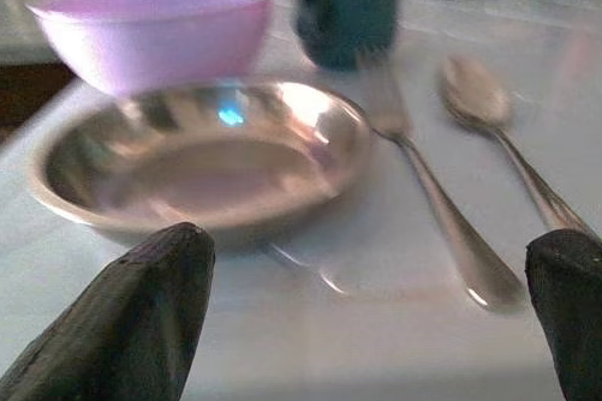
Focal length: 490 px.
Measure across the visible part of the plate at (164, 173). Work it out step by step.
True size ≈ 13.0 cm
Edge pixels: (34, 195), (369, 139)
Size in pixels = √((369 − 34)² + (195 − 139)²) = 340 px
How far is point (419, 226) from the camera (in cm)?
19.7
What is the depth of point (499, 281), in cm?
16.8
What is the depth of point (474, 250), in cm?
18.4
